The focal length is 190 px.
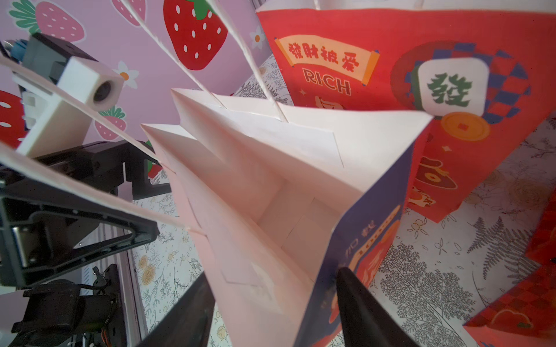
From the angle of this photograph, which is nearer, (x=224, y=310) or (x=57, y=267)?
(x=224, y=310)

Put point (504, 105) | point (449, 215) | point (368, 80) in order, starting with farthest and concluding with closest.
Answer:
point (449, 215) > point (368, 80) > point (504, 105)

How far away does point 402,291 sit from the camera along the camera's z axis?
0.259 m

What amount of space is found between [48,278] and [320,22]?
0.825 feet

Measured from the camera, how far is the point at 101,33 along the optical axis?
43.0 centimetres

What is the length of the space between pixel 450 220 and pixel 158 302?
1.765 feet

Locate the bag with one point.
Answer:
(271, 180)

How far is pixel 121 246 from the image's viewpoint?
140 millimetres

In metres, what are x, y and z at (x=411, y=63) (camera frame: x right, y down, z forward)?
(0.089, -0.065, 0.127)

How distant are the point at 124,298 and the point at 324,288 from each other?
1.831 feet

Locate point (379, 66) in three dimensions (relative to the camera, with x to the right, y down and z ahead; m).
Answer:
(0.077, -0.071, 0.143)

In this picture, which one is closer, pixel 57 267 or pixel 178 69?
pixel 57 267

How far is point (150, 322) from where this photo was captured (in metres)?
0.392

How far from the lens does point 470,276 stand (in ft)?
0.790

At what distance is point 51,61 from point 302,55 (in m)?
0.195

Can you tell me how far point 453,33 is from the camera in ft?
0.329

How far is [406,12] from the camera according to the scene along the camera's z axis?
0.350ft

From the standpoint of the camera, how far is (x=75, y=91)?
143 millimetres
